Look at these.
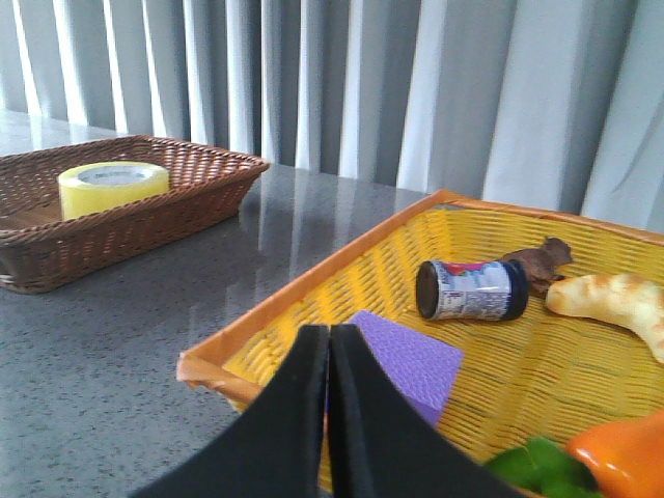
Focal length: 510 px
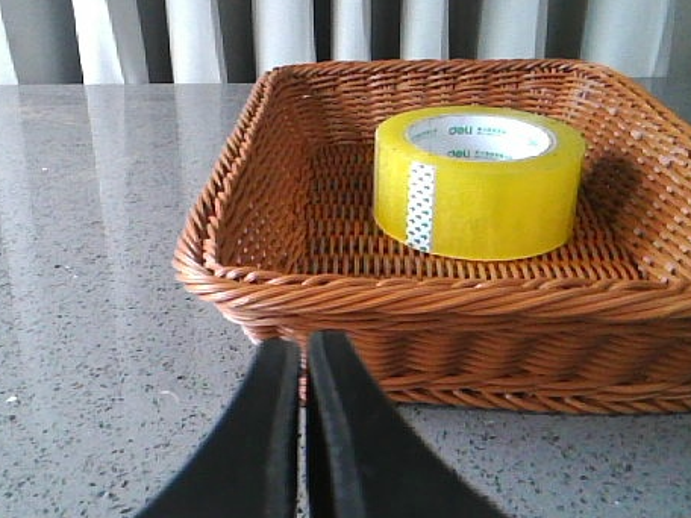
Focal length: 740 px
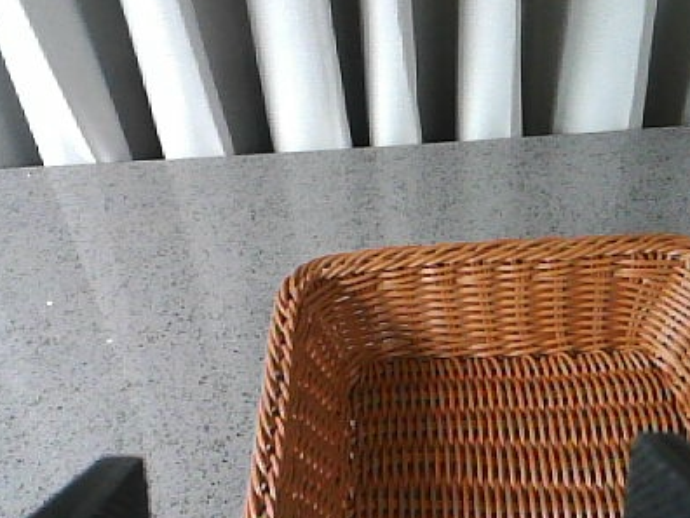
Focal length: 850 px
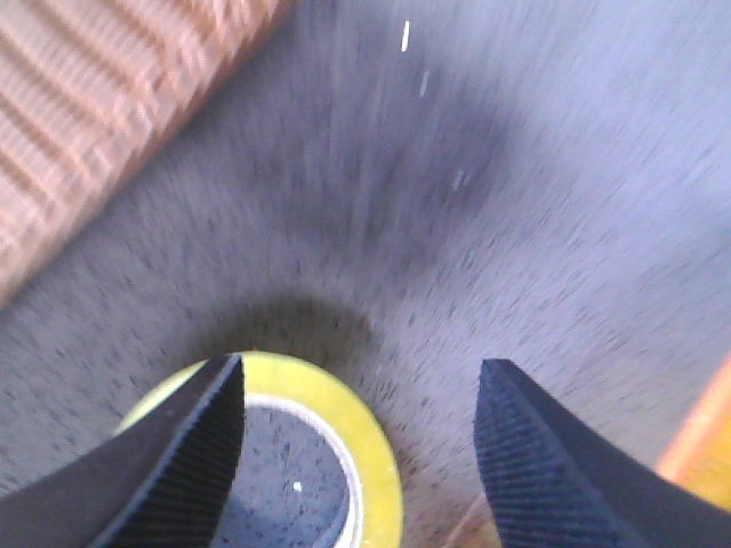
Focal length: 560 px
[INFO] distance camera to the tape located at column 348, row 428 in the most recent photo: 0.211 metres
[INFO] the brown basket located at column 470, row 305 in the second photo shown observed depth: 0.250 metres
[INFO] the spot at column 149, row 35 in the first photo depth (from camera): 0.897 metres
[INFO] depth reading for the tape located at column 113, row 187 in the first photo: 0.538 metres
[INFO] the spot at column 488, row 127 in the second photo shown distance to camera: 0.440 metres
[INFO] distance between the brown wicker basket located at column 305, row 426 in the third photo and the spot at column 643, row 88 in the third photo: 0.398 metres
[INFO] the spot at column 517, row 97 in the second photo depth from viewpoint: 0.535 metres
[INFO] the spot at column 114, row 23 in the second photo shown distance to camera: 0.723 metres
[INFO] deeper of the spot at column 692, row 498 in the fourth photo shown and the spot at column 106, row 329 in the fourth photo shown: the spot at column 106, row 329 in the fourth photo shown
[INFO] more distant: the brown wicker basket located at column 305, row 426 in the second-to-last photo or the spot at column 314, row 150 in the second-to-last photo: the spot at column 314, row 150 in the second-to-last photo
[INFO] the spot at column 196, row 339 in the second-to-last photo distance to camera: 0.536 metres
